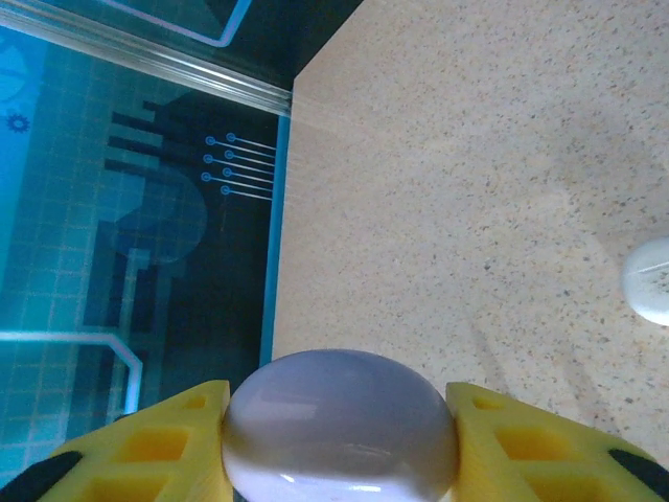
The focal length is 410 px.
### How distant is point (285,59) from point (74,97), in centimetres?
37.0cm

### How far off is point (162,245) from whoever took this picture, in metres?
0.729m

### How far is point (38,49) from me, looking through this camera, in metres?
0.667m

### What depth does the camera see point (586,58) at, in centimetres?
29.3cm

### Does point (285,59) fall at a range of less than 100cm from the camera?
yes

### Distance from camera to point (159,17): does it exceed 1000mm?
no

